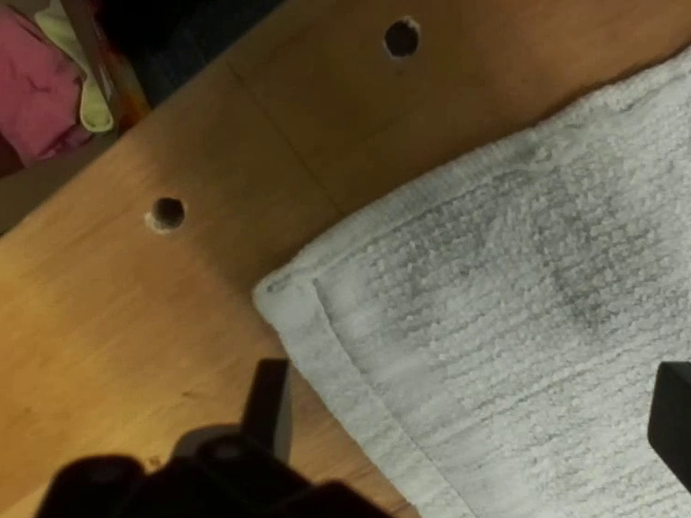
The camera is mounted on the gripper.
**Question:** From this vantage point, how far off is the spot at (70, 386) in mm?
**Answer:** 213 millimeters

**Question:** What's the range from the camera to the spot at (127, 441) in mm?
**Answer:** 217 millimeters

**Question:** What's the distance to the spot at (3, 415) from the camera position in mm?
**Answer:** 216 millimeters

